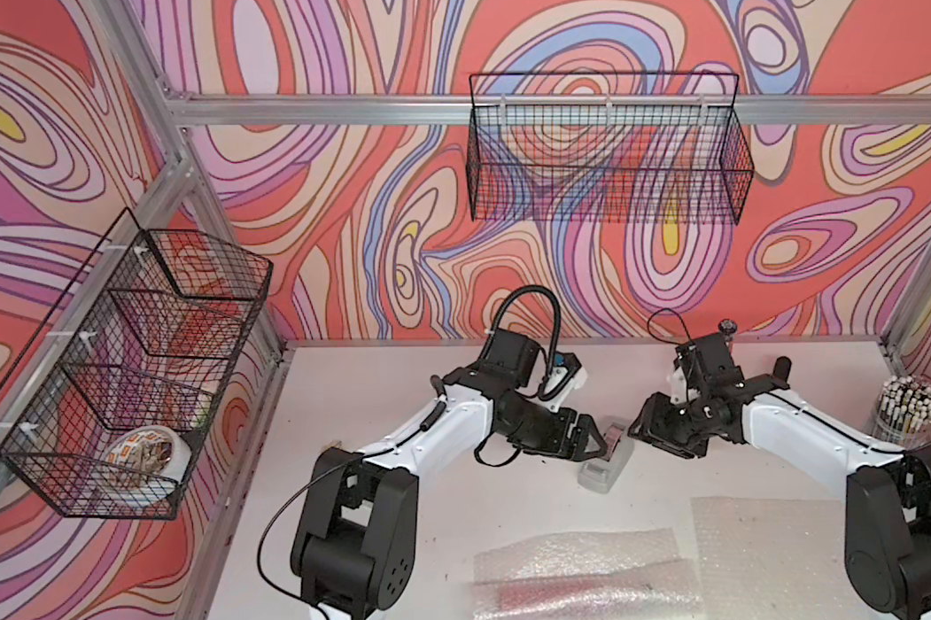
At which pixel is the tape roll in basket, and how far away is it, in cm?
(162, 451), 72.7 cm
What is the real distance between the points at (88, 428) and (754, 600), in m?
0.863
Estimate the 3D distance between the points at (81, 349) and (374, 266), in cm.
50.4
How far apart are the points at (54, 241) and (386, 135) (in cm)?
44.7
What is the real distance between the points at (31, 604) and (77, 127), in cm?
54.2
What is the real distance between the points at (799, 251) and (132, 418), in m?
1.026
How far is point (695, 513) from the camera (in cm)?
100.0
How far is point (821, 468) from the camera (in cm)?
62.2
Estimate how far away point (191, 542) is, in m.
0.998
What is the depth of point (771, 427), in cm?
68.6
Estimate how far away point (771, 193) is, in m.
1.039
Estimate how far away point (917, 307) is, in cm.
119.1
